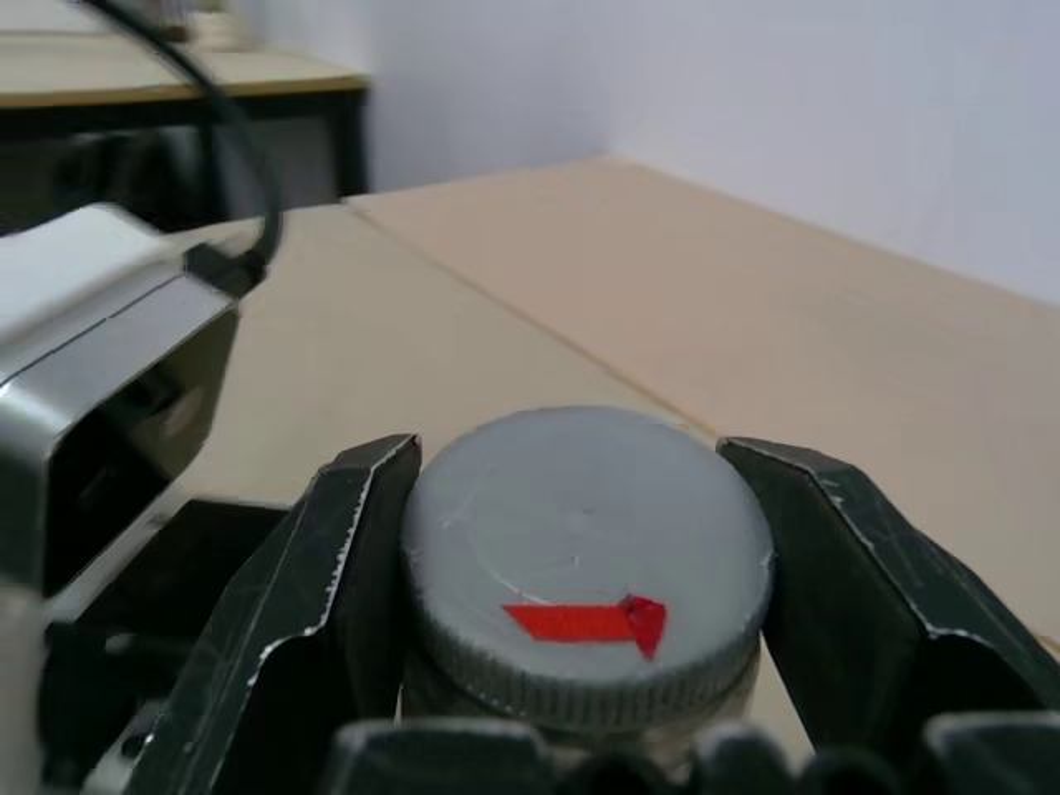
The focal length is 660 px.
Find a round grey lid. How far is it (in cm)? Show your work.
Position in the image: (580, 545)
Opposite edges: (401, 540), (769, 601)
Apparent size = sqrt((769 - 401)**2 + (601 - 540)**2) = 373 px
Real size ~ 4.3 cm
Depth = focal length * real size / apparent size = 660 * 4.3 / 373 = 7.6 cm
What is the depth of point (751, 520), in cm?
8.1
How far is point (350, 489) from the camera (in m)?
0.073
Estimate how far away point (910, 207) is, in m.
0.630
